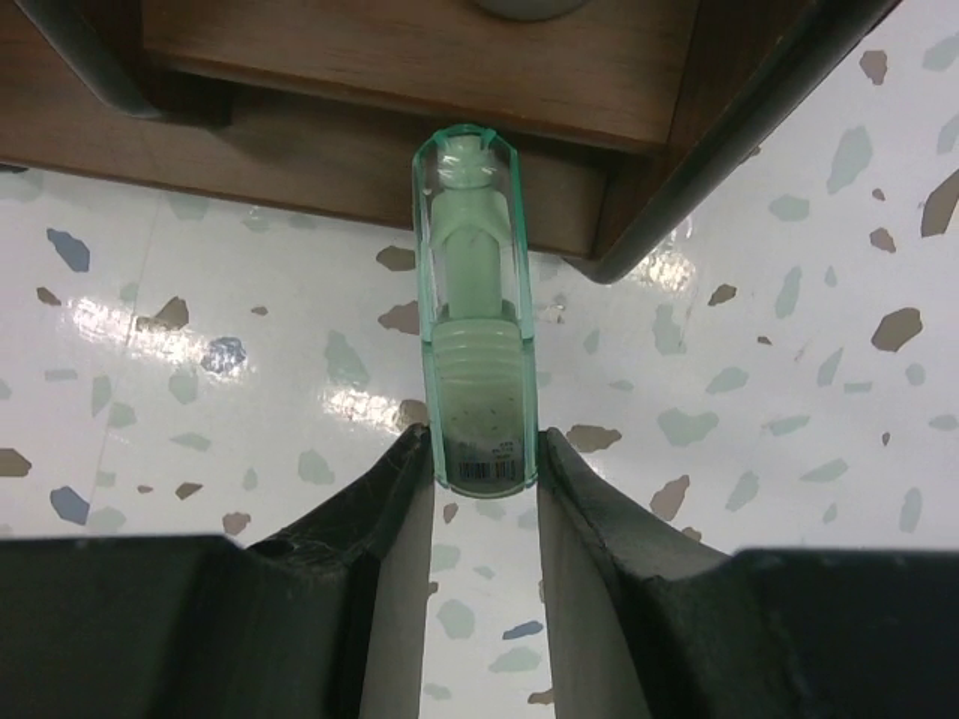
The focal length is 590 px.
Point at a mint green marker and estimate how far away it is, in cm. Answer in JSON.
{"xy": [468, 195], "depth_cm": 11.1}
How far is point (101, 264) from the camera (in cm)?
18.9
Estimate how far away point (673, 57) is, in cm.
10.4
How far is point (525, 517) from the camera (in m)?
0.221
